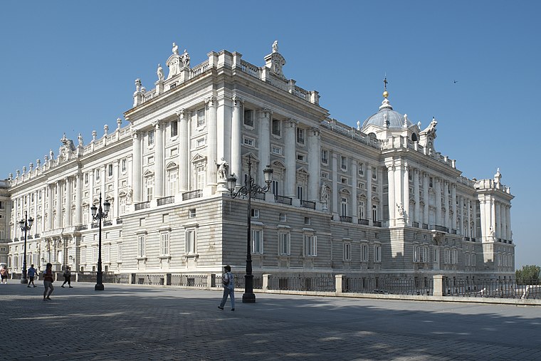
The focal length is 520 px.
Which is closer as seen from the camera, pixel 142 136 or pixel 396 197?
pixel 142 136

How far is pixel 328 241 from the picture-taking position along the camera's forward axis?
52.2 metres

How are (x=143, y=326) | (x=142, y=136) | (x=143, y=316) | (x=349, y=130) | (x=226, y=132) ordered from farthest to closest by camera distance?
(x=349, y=130)
(x=142, y=136)
(x=226, y=132)
(x=143, y=316)
(x=143, y=326)

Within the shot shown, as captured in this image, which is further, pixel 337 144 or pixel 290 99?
pixel 337 144

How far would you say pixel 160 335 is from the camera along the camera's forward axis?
12.8 m

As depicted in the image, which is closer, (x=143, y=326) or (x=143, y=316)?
(x=143, y=326)

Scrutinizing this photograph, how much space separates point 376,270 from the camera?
6556cm

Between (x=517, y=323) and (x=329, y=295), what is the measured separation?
14656 mm

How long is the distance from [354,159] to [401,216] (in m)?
9.56

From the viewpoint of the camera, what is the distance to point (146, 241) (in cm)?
4888

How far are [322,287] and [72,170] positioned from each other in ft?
166

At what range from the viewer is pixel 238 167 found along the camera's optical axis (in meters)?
43.2

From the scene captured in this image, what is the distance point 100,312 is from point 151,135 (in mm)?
35888

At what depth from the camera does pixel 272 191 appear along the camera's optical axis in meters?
47.3

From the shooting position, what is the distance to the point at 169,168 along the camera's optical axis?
48375 mm

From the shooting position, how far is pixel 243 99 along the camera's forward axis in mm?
44719

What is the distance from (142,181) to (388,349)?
1739 inches

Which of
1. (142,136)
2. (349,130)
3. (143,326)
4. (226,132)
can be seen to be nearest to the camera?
(143,326)

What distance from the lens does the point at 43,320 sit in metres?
15.9

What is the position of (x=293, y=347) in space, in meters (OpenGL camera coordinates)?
(0.50, -3.60, -11.20)

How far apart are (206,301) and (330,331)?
11.9 m

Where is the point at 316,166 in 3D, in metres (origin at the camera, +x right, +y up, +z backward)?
(4.60, 1.43, -52.09)

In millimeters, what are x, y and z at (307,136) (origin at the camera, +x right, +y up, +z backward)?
(3693, 4446, -52406)
